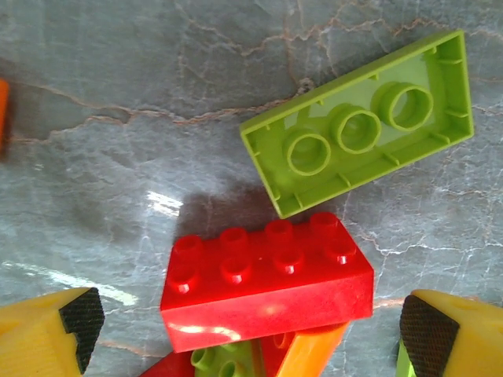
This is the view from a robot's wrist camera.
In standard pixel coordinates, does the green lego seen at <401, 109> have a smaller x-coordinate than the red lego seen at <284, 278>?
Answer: no
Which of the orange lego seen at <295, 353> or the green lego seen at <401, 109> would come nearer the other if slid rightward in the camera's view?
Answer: the orange lego
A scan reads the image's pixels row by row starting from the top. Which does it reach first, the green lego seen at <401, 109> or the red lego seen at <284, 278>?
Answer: the green lego
